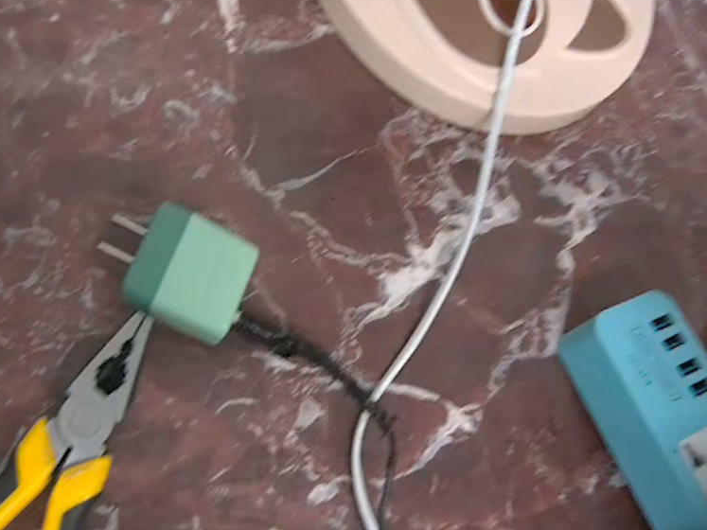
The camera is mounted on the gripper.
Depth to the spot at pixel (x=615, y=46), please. approx. 38.1 centimetres
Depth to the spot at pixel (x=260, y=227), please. approx. 29.6 centimetres
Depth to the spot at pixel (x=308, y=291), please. approx. 29.6 centimetres
